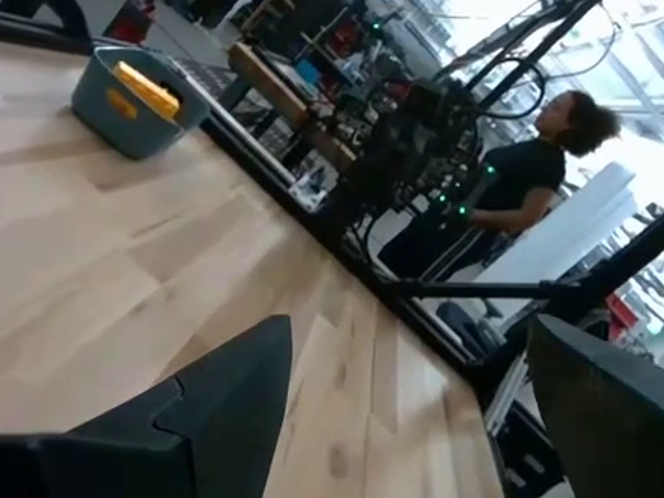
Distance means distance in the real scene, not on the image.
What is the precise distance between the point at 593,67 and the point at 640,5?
1.669ft

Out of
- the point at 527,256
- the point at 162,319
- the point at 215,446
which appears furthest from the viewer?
the point at 527,256

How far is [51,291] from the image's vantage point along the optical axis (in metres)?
0.313

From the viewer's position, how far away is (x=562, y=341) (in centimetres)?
8.7

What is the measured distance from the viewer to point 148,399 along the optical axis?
0.068 m

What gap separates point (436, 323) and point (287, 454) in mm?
524

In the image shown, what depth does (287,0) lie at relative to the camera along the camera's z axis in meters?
4.090

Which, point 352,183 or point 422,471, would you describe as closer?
point 422,471

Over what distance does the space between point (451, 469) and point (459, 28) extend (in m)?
4.040

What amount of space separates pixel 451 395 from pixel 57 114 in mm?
596

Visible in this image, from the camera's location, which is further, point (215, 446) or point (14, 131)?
point (14, 131)

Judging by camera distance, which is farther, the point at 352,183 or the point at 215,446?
the point at 352,183

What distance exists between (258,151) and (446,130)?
0.340m

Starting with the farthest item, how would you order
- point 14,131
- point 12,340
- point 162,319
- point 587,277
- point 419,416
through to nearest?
1. point 587,277
2. point 419,416
3. point 14,131
4. point 162,319
5. point 12,340

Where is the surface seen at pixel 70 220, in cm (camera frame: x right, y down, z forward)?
(-19.1, -2.1, 37.8)

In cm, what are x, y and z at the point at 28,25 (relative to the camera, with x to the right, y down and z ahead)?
(-31.2, -23.1, 53.3)

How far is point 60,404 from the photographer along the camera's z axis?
0.862 feet

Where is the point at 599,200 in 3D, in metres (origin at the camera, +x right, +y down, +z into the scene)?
(2.003, -0.366, 3.538)

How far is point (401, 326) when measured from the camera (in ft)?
2.554

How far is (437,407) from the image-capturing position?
0.635m

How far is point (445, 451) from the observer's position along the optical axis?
0.556m

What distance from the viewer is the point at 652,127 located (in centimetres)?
375.8

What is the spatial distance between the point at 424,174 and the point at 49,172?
43.2cm
